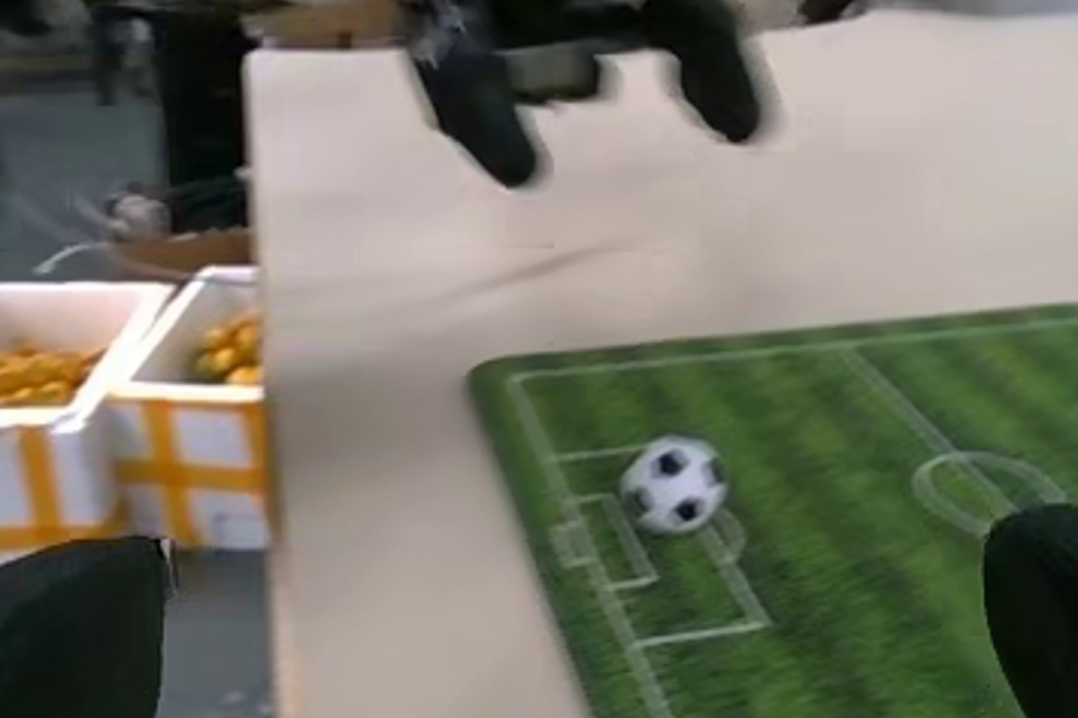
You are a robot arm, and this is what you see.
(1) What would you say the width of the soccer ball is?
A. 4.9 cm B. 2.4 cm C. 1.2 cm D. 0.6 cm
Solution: B
